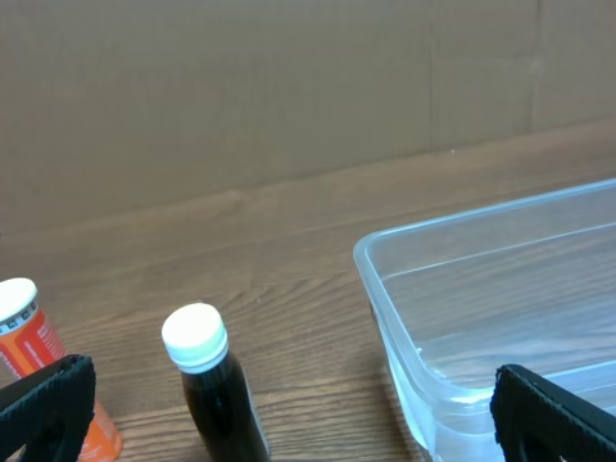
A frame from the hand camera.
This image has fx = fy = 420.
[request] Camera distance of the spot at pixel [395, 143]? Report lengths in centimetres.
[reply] ~61.2 cm
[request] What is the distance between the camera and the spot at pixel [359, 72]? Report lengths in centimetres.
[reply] ~56.0 cm
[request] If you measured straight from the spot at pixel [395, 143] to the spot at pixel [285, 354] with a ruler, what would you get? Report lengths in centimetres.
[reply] ~39.3 cm
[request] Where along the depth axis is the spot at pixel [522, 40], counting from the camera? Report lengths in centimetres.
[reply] ~56.4 cm
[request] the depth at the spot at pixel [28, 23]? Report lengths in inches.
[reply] ~19.2 in
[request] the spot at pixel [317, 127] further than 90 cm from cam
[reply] No
